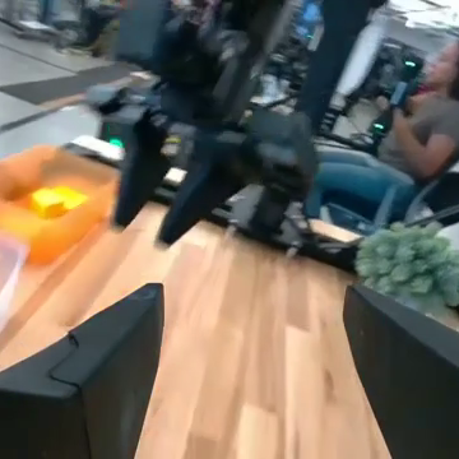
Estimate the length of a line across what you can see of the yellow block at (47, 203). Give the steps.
True span ≈ 4.1 cm
Endpoints: (32, 203), (64, 203)
Span in the image = 64 - 32 = 32 px
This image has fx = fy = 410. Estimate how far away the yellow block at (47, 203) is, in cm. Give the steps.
Depth = focal length × true span / span in the image = 410 × 4.1 / 32 = 52.5 cm
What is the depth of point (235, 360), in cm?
43.7
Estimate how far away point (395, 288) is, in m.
0.54
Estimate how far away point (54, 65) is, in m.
4.60
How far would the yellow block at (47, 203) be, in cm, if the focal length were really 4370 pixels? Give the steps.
Depth = focal length × true span / span in the image = 4370 × 4.1 / 32 = 559.9 cm
